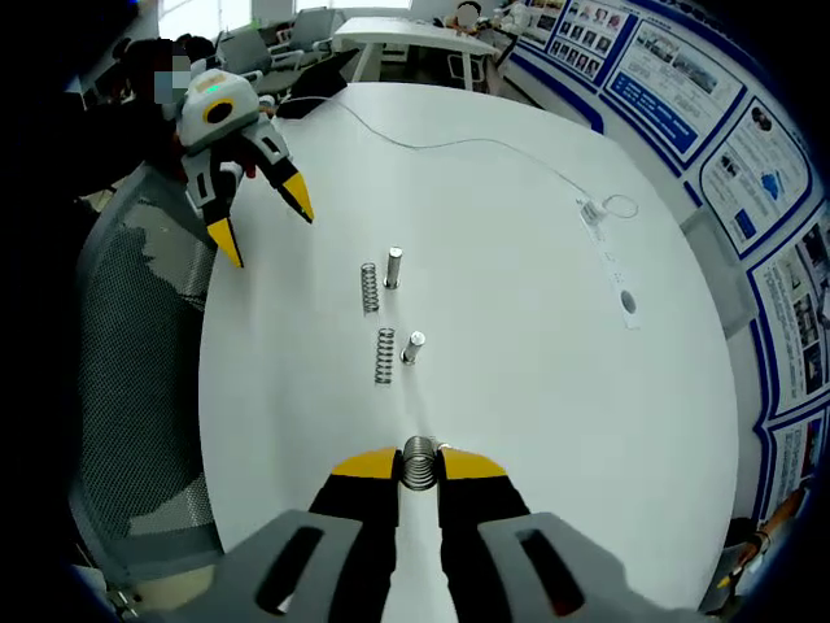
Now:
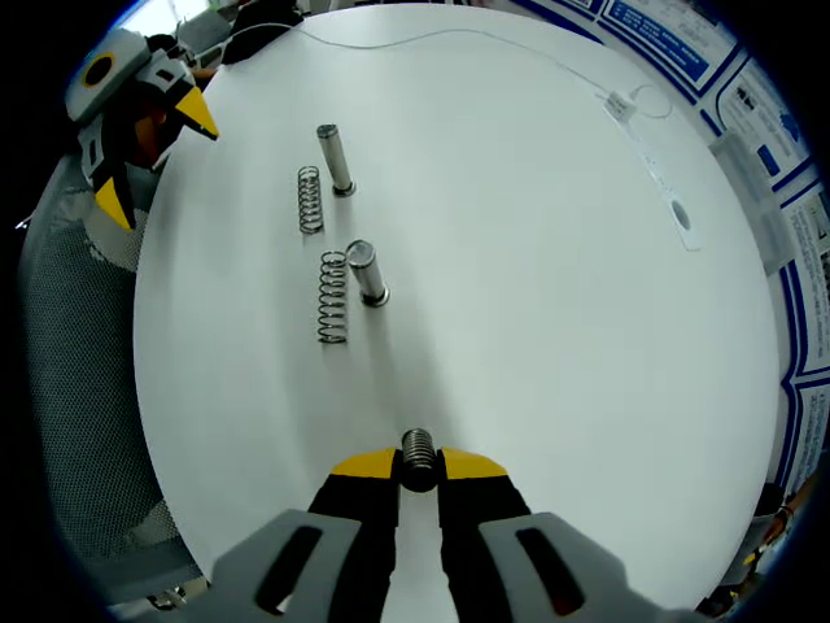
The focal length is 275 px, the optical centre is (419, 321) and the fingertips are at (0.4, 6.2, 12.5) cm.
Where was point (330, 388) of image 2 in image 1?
[378, 409]
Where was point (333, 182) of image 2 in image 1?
[387, 279]
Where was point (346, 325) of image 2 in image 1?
[392, 372]
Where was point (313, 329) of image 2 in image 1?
[371, 374]
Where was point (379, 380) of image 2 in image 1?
[408, 407]
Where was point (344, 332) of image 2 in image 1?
[390, 377]
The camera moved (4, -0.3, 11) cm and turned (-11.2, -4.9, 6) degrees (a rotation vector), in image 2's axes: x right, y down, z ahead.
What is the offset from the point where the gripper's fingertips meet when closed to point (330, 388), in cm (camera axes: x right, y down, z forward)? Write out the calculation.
Same point in image 1: (378, 409)
Lens distortion: small
Without the rotation = (378, 409) rotated by (11.2, 4.9, -6) degrees = (409, 355)
Parallax in x = 409 - 330 = 79 px
Pixels from centre = 409 - 419 = -10 px
Depth = (focal length * move right - pixels from centre * move ahead) / parallax = (275 * 4 - (-10) * 11) / 79 = (1100 - (-110)) / 79 = 1210 / 79 = 15.3 cm
Right of the camera ≈ -5.3 cm
Down from the camera ≈ 4.0 cm
From the fingertips = (right, down, depth) - fingertips = (-5.3, 4.0, 15.3) - (0.4, 6.2, 12.5) = (-5.7, -2.2, 2.8) cm
Between the fingers? no
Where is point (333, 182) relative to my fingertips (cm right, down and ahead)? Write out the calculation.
Same point in image 1: (387, 279)
Lens distortion: too large to triangulate
Depth ≈ 15.7 cm
Right of the camera ≈ -5.6 cm
Down from the camera ≈ -9.1 cm
From the fingertips = (right, down, depth) - fingertips = (-5.6, -9.1, 15.7) - (0.4, 6.2, 12.5) = (-6.0, -15.3, 3.2) cm
Between the fingers? no
